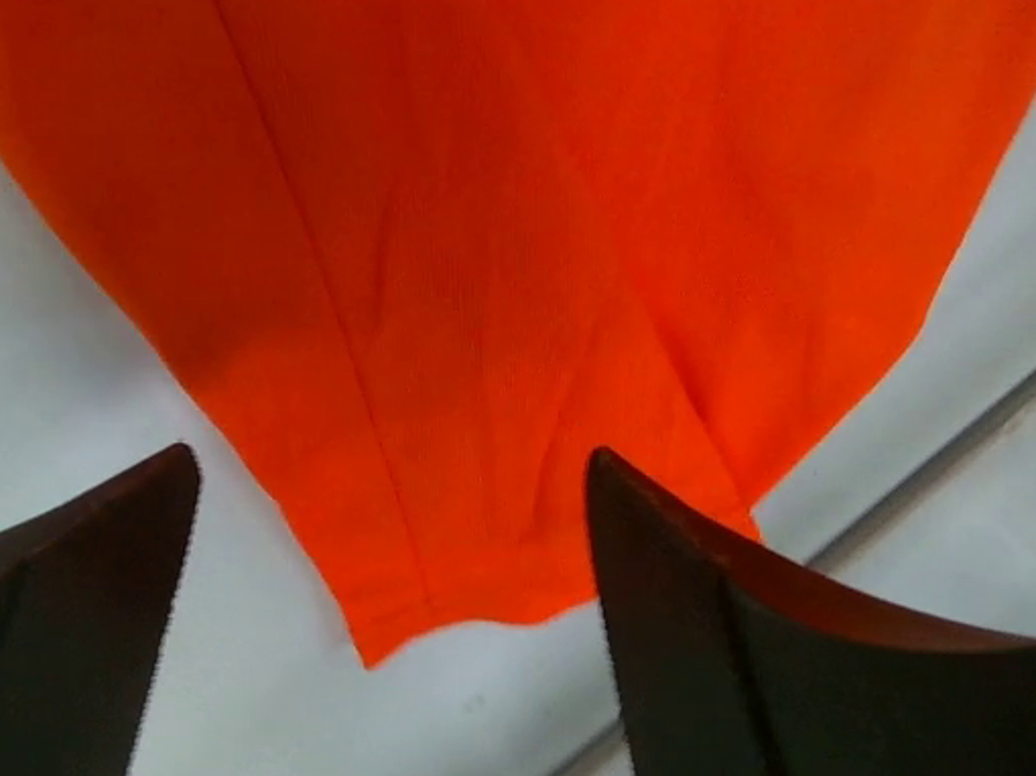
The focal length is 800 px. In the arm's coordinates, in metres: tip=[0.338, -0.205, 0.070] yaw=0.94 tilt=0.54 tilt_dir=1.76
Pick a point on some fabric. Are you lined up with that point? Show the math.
Fabric: pixel (474, 179)
Spot straight below the gripper: (311, 340)
Error right in the picture ~ 0.041 m
Error up in the picture ~ 0.036 m
Picture right, in the arm's axes = (cos(yaw), sin(yaw)) = (cos(0.94), sin(0.94)) = (0.590, 0.808)
Picture up, in the arm's axes = (-sin(yaw), cos(yaw)) = (-0.808, 0.590)
Move = error right * picture right + error up * picture up = 0.041 * (0.590, 0.808) + 0.036 * (-0.808, 0.590) = (-0.005, 0.054) m
New position = tip + move = (0.338, -0.205) + (-0.005, 0.054) = (0.333, -0.151) m
Length of the move = sqrt((-0.005)**2 + 0.054**2) = 0.054 m
Lined up (within 0.02 m)? 0.054 >= 0.02, so no
